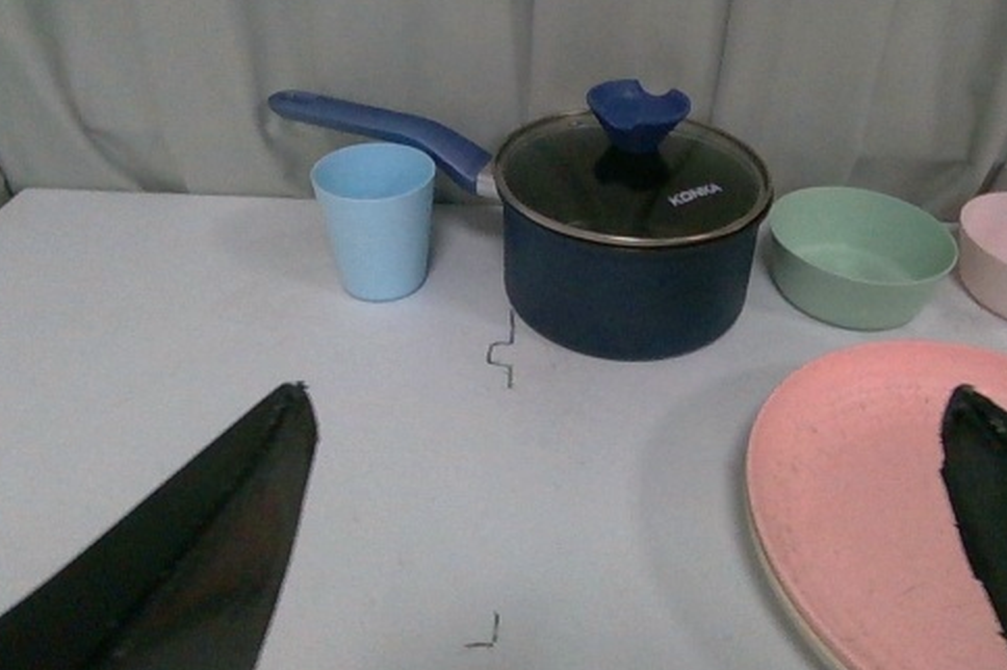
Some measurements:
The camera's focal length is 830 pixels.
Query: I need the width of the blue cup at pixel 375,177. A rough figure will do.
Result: 6 centimeters
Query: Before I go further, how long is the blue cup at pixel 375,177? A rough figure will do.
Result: 10 centimeters
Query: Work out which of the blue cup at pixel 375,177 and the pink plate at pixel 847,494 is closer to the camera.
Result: The pink plate
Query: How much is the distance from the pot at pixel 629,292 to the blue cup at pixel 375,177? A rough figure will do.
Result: 19 centimeters
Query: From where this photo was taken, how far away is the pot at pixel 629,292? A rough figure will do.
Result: 46 centimeters
